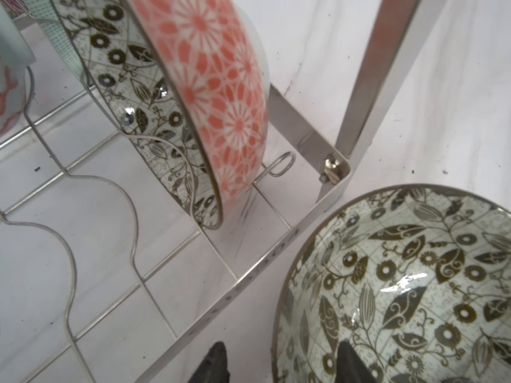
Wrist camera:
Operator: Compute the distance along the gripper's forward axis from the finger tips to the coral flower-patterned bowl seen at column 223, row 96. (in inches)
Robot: Around 0.8in
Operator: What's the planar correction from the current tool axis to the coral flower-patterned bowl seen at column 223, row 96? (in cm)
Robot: 1.6cm left, then 8.4cm up
